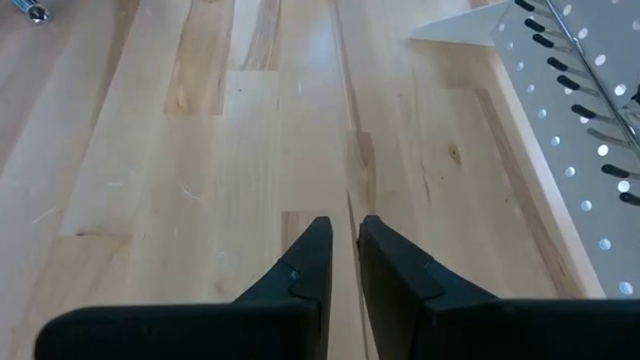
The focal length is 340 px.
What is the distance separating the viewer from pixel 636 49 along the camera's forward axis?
18.7 cm

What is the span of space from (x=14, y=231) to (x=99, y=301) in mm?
71

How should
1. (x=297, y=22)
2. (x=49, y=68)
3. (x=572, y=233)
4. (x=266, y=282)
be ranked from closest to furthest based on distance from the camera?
(x=266, y=282), (x=572, y=233), (x=49, y=68), (x=297, y=22)

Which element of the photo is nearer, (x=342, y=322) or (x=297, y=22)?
(x=342, y=322)

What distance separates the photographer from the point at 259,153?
242 millimetres

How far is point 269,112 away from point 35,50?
0.20 metres

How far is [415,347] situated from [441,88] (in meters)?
0.27

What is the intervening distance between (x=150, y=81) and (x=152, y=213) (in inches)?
4.59

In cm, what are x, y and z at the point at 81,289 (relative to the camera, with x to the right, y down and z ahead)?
(-12.9, 5.9, 18.7)

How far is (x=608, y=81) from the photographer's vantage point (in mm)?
199

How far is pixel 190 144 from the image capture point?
0.24m

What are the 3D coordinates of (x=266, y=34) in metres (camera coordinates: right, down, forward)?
(-0.048, -0.131, 0.308)

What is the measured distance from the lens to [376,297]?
0.09 metres

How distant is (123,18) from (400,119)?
0.849ft

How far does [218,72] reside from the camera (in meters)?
0.28

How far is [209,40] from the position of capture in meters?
0.30

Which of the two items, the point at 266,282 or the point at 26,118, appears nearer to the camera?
the point at 266,282

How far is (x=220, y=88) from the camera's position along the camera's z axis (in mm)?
270

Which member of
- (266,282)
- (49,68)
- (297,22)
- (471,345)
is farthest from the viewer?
(297,22)

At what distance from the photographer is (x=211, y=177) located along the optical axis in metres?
0.23

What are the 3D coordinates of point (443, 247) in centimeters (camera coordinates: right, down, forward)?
(7.8, 4.2, 21.6)

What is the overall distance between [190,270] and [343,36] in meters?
0.24

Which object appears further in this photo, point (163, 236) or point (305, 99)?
point (305, 99)
